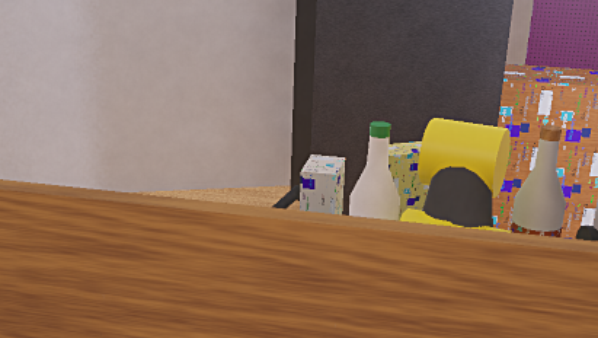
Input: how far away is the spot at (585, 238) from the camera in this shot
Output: Along the camera's viewing axis, the spot at (585, 238) is 1.26 m out.
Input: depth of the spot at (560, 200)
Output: Looking through the camera, the spot at (560, 200) is about 1.19 m away.
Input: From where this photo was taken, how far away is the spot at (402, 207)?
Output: Seen from the camera, the spot at (402, 207) lies at a depth of 1.39 m.
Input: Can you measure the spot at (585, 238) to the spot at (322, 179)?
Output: The straight-line distance between the spot at (585, 238) and the spot at (322, 179) is 0.44 m.
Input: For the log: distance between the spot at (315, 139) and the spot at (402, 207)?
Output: From the spot at (315, 139) to the spot at (402, 207) it is 1.07 m.
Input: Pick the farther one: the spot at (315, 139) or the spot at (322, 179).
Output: Out of the spot at (315, 139) and the spot at (322, 179), the one further from the camera is the spot at (315, 139).
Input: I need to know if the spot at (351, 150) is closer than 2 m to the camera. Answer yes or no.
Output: no
